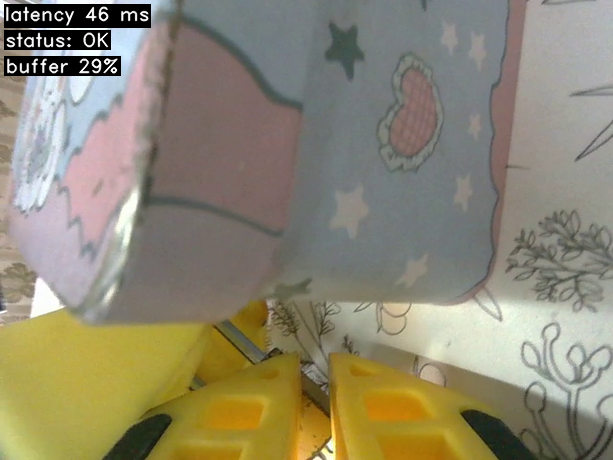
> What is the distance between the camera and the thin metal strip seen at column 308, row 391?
9.3 centimeters
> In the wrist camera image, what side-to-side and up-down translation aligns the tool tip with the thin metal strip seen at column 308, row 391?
Left 0.1 centimeters; down 0.4 centimeters
